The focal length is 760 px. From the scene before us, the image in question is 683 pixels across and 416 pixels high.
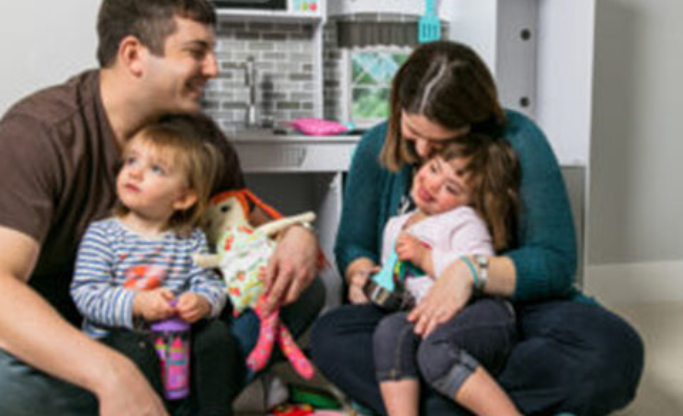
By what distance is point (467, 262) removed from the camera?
5.41 ft

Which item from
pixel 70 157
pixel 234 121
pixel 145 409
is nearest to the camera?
pixel 145 409

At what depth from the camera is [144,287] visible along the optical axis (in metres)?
1.64

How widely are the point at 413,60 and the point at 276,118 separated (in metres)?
1.14

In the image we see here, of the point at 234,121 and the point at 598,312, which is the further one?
the point at 234,121

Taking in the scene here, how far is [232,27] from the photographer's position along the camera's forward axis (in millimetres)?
2735

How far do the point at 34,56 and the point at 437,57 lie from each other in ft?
4.90

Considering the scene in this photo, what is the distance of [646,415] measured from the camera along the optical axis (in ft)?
6.26

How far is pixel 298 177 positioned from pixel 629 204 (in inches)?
52.6

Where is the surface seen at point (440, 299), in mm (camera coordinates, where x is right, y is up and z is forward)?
(210, -195, 1623)

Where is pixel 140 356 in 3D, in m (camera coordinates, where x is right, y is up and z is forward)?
(-0.41, -0.30, 1.56)

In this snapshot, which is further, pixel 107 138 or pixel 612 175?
pixel 612 175

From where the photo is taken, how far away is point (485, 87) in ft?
5.67

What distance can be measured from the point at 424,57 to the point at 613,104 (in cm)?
152

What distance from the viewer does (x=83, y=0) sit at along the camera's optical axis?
256cm

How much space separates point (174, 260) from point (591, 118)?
1.75m

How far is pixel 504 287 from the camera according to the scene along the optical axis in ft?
5.46

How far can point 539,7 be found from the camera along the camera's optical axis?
9.35 ft

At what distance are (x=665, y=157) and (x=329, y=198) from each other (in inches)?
57.9

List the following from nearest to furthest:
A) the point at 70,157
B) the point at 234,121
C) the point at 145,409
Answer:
the point at 145,409 → the point at 70,157 → the point at 234,121

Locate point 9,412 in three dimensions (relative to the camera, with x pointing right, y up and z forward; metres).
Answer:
(-0.63, -0.39, 1.46)

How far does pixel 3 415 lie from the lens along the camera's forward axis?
1458mm

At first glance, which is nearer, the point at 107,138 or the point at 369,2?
the point at 107,138
